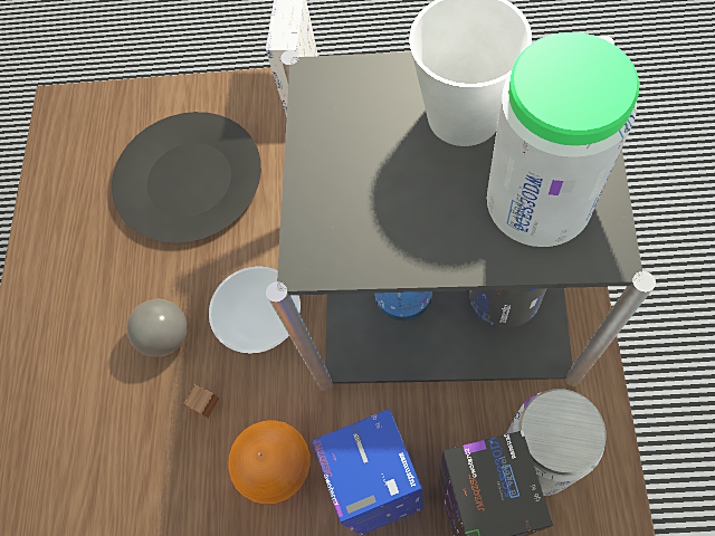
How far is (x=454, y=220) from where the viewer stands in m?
0.56

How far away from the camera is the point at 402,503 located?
61.4cm

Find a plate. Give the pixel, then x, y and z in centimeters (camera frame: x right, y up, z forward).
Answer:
(186,176), at (-22.5, 11.9, 93.5)

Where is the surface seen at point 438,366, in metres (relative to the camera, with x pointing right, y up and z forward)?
(0.092, -0.112, 0.798)

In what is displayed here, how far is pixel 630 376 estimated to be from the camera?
1.61m

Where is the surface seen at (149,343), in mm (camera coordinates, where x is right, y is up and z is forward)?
(-231, -84, 792)

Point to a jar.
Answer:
[561,437]

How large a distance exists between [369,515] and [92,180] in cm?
60.1

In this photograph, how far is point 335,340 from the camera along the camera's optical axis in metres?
0.82

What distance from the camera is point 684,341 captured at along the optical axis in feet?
5.34

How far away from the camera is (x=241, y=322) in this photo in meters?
0.85

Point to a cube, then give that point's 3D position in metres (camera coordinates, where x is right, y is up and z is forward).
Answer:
(201, 401), at (-0.173, -0.148, 0.790)

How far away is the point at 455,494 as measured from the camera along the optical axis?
547mm

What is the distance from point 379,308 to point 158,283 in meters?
0.28

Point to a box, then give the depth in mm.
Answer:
(369, 474), 583 mm

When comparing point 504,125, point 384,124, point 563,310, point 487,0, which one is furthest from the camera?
point 563,310

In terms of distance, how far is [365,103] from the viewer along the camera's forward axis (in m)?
0.61

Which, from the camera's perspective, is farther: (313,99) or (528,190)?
(313,99)

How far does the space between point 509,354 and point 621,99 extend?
433 mm

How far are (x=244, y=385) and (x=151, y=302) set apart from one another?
0.465 feet
